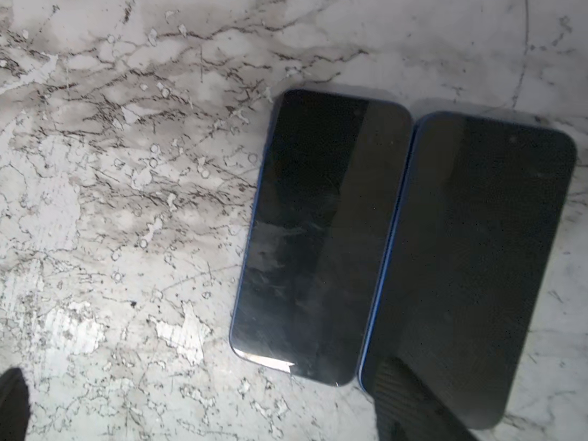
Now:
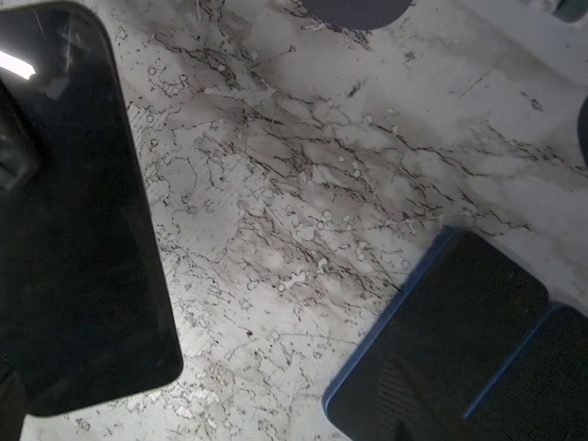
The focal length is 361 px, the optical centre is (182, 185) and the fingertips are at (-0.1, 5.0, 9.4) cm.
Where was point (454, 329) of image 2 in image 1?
[321, 202]
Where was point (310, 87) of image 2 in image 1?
[86, 34]
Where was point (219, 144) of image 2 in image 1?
[30, 134]
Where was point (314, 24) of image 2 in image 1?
out of view
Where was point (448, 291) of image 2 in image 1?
[299, 164]
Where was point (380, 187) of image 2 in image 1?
[193, 93]
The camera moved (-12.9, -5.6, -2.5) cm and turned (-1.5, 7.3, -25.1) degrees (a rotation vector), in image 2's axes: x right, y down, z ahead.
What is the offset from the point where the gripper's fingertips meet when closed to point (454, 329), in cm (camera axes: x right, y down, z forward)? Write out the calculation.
Match in image 1: (321, 202)
Lens distortion: small
With the camera's turn undone = (321, 202) rotated by (1.5, -7.3, 25.1) degrees = (254, 238)
Disparity in x = 254 - 454 = -200 px
Pixels from centre = 254 - 182 = 72 px
Depth = (focal length * move right - pixels from centre * move ahead) / disparity = (361 * (-12.9) - 72 * (-2.5)) / (-200) = (-4656.9 - (-180)) / (-200) = -4476.9 / (-200) = 22.4 cm
Right of the camera: about 17.0 cm
Down from the camera: about 8.4 cm
Offset = (right, down, depth) - fingertips = (17.0, 8.4, 22.4) - (-0.1, 5.0, 9.4) = (17.1, 3.4, 13.0) cm
If I closed now, would that point be between the fingertips? no
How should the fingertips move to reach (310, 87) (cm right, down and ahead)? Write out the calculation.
Match in image 1: (86, 34)
Lens distortion: small
With the camera's turn undone = (86, 34) rotated by (1.5, -7.3, 25.1) degrees = (115, -20)
Disparity in x = 115 - 310 = -195 px
Pixels from centre = 115 - 182 = -67 px
Depth = (focal length * move right - pixels from centre * move ahead) / disparity = (361 * (-12.9) - (-67) * (-2.5)) / (-195) = (-4656.9 - 167.5) / (-195) = -4824.4 / (-195) = 24.7 cm
Right of the camera: about 8.8 cm
Down from the camera: about -6.3 cm
Offset = (right, down, depth) - fingertips = (8.8, -6.3, 24.7) - (-0.1, 5.0, 9.4) = (8.9, -11.3, 15.3) cm
If I closed now, would that point be between the fingertips? no
